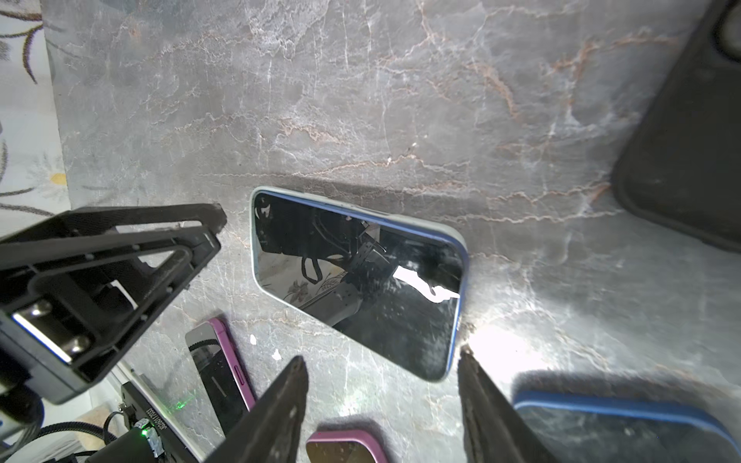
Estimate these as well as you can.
Are both of these false from the camera's view: 'the blue-edged phone at 592,430 is left of the gripper' and 'the gripper is right of the blue-edged phone at 592,430'?
yes

Which side should I shove the blue-edged phone at 592,430 from, left or right, so it slides out of the frame across the closer side edge?
left

